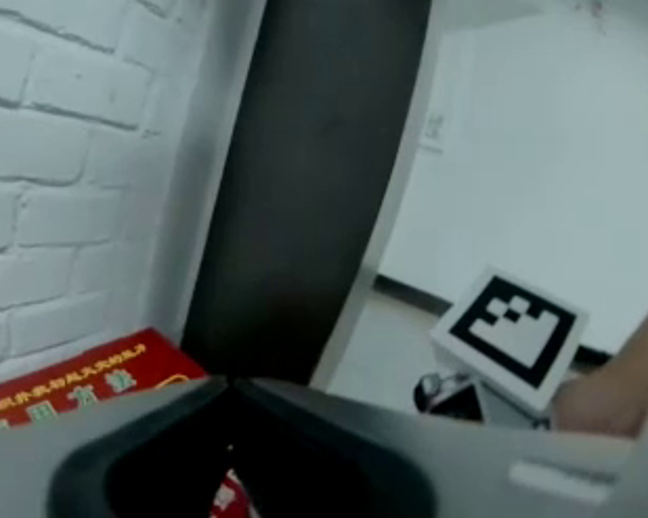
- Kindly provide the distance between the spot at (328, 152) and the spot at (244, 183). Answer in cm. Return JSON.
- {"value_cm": 11.0}
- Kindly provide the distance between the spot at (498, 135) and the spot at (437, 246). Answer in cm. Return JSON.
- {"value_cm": 111.8}
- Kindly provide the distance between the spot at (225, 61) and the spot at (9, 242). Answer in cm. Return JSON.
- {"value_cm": 31.3}
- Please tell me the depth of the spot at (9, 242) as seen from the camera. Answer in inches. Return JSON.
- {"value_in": 7.0}
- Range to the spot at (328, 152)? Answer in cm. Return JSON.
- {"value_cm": 35.2}
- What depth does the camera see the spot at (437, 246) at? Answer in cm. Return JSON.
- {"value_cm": 301.4}
